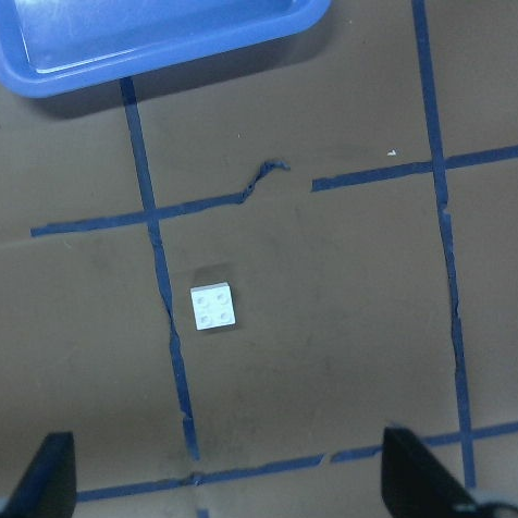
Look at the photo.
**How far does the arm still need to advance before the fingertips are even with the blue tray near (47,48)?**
roughly 0.259 metres

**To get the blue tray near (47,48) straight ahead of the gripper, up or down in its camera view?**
up

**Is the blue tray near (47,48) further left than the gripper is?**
yes

